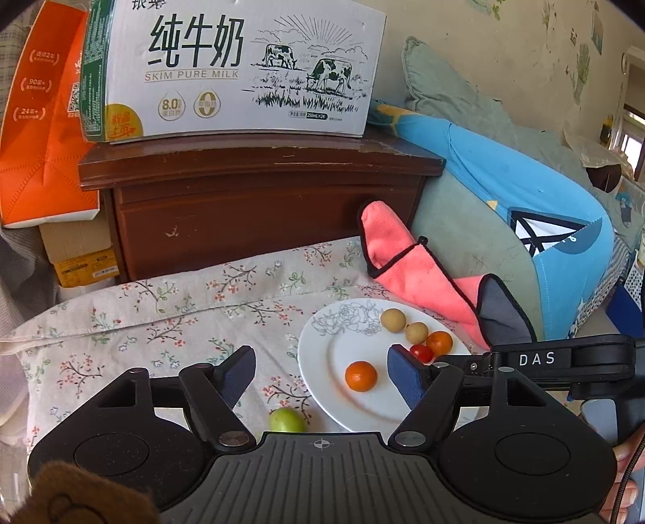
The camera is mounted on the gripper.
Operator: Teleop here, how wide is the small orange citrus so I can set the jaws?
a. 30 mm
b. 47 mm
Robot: a
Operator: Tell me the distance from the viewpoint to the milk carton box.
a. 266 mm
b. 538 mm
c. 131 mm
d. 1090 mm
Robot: a
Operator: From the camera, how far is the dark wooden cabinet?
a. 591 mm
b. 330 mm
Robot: b
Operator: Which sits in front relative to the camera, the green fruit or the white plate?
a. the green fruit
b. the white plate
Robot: a
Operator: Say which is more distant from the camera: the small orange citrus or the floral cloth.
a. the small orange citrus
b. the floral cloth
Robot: b
